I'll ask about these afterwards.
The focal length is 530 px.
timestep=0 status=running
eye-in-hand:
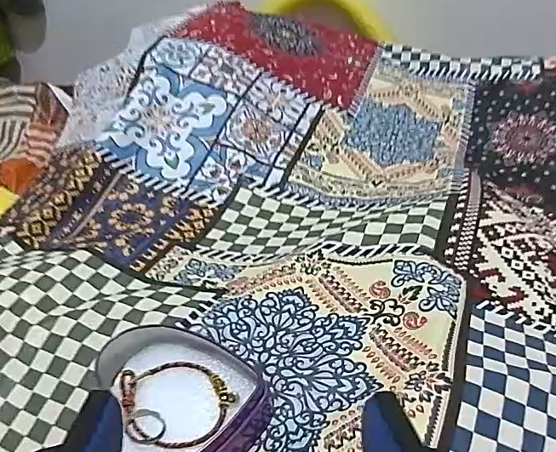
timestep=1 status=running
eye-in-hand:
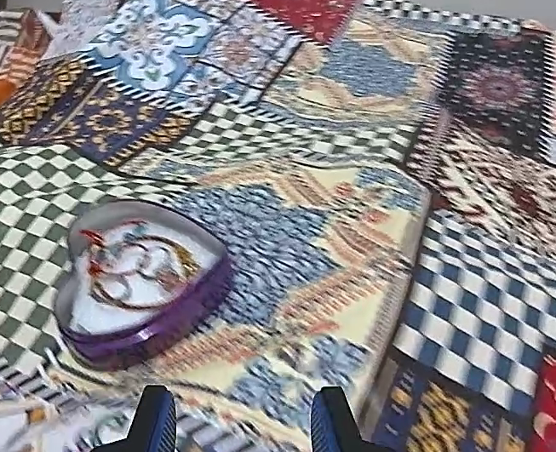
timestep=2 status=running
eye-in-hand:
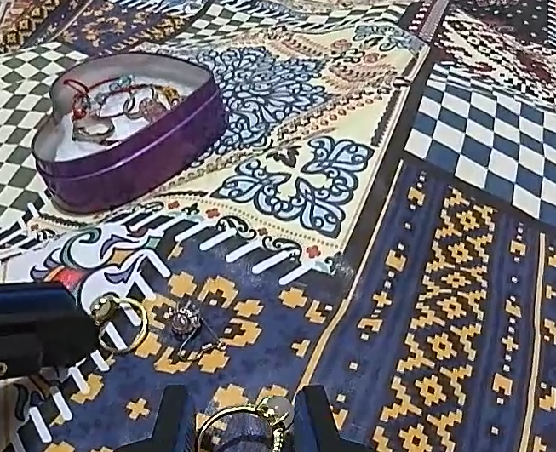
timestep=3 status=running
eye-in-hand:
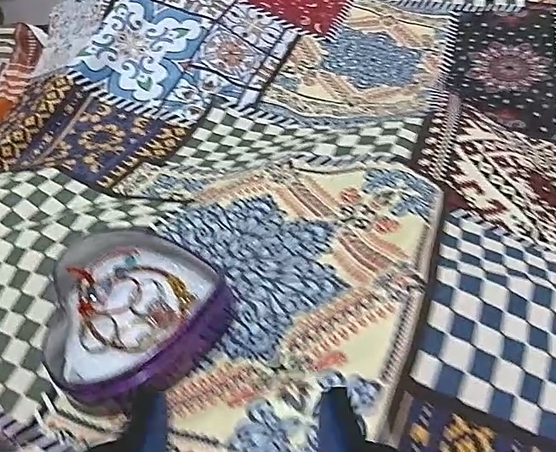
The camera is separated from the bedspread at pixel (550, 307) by 0.256 meters.
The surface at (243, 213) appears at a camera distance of 0.334 meters.
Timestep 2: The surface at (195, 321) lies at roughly 0.164 meters from the camera.
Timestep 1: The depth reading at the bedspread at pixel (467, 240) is 0.339 meters.
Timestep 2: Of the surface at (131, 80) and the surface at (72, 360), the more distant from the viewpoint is the surface at (131, 80).
